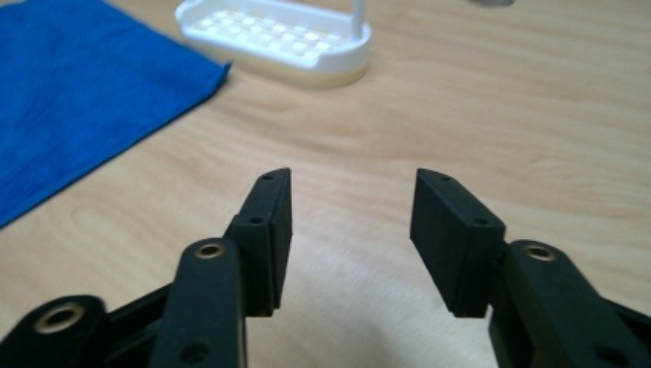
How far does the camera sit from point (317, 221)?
It's 16.5 cm away.
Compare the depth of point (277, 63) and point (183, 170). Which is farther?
Point (277, 63), by depth.
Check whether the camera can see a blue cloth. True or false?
True
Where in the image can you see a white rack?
(278, 37)
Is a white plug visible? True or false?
False
